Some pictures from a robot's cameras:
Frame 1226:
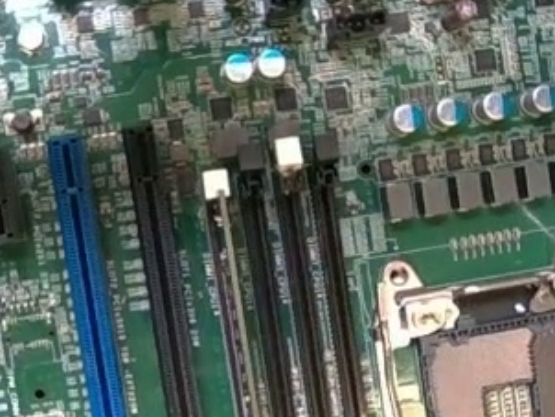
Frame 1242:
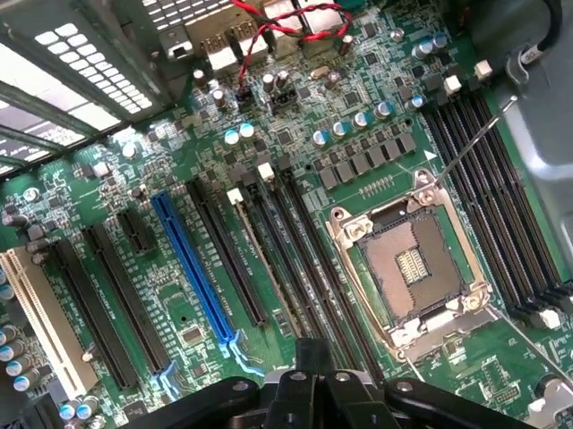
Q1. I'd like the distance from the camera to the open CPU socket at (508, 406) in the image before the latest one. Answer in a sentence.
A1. It's roughly 8.5in from the lens.

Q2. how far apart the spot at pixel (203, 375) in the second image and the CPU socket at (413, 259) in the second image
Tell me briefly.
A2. Best guess: 5.6in.

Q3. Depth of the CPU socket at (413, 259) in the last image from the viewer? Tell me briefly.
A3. 8.4in or so.

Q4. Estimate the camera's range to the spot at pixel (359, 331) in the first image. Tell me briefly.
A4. About 8.3in.

